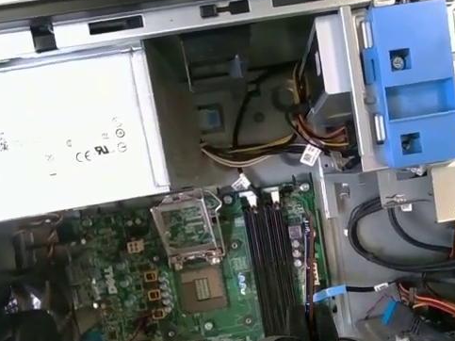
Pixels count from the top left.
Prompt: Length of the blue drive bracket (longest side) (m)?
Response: Approx. 0.081 m

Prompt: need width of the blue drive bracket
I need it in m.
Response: Approx. 0.042 m

